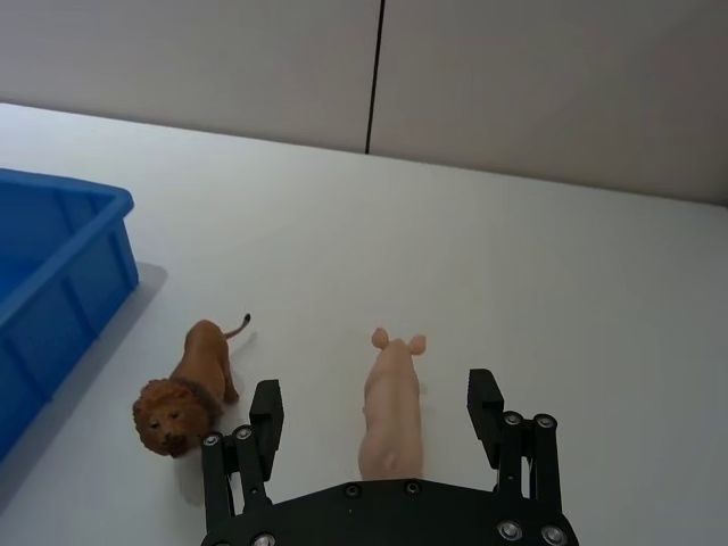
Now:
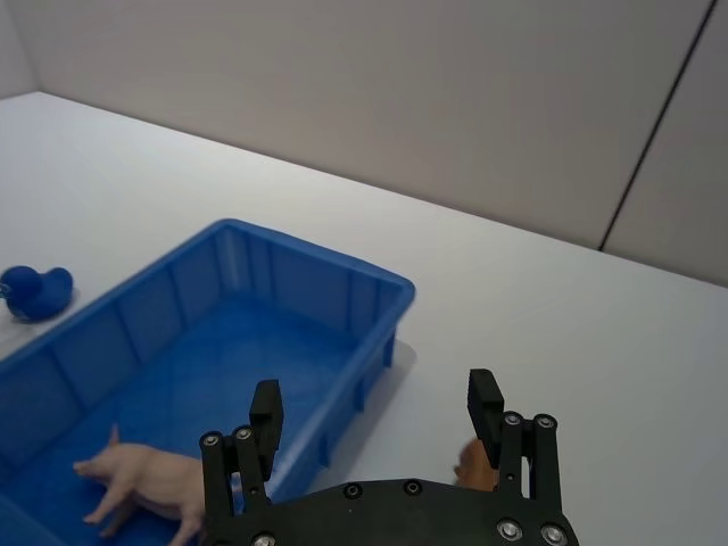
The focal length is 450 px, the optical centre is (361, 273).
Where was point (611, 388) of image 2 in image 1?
[364, 267]
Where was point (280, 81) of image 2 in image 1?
out of view
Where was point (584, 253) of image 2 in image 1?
[349, 157]
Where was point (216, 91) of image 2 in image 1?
out of view
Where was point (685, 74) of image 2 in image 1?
out of view
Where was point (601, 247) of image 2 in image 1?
[366, 150]
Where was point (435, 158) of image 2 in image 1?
[187, 81]
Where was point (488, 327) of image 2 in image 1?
[249, 236]
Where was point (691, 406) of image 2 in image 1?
[431, 268]
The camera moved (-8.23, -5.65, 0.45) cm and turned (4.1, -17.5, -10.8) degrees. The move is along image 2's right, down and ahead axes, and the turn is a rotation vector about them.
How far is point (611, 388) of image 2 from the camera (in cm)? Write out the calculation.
Match in image 1: (364, 267)
Lens distortion: small
Corrected for the turn = (364, 267) rotated by (-4.1, 17.5, 10.8) degrees = (504, 314)
Disparity in x = 504 - 611 = -107 px
Pixels from centre = 504 - 361 = 143 px
Depth = (focal length * move right - pixels from centre * move ahead) / disparity = (450 * (-8.23) - 143 * 0.45) / (-107) = (-3703.5 - 64.35) / (-107) = -3767.85 / (-107) = 35.2 cm
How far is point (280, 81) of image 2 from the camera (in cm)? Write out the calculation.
Match in image 1: out of view, so can't triangulate
Estimated depth: about 57.8 cm
